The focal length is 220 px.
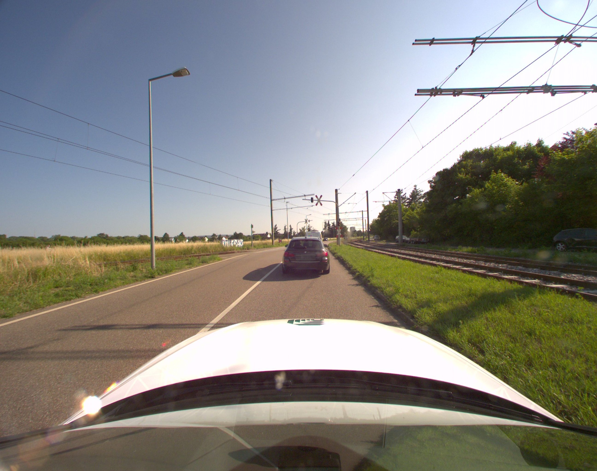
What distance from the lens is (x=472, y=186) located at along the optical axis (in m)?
24.8

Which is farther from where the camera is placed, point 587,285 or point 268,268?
point 268,268

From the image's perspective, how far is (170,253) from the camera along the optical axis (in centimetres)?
1939

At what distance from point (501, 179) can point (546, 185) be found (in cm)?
649

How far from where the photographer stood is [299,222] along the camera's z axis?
184 feet

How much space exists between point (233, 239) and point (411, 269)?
25797mm

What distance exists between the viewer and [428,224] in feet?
107

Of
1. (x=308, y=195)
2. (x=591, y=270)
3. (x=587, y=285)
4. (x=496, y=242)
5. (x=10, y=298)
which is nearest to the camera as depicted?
(x=10, y=298)

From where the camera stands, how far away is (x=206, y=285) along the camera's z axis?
22.8 ft

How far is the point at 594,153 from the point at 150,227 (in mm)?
25641

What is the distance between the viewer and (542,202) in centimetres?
1803

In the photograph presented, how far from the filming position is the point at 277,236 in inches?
1485

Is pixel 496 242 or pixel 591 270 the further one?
pixel 496 242

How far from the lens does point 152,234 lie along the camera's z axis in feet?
30.8

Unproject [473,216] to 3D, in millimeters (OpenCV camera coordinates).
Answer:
(18104, -1821, 23634)

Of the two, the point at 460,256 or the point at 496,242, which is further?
the point at 496,242

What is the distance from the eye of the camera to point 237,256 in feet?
53.8

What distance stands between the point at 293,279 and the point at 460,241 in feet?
86.7

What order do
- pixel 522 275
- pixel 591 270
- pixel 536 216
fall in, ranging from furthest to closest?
pixel 536 216 > pixel 591 270 > pixel 522 275

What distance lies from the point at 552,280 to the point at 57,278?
46.2ft

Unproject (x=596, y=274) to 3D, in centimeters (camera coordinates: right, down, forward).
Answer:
(872, 117, 662)

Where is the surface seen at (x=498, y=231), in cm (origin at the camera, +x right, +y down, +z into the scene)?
(1844, -27, 2104)

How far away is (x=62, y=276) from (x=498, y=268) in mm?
14431
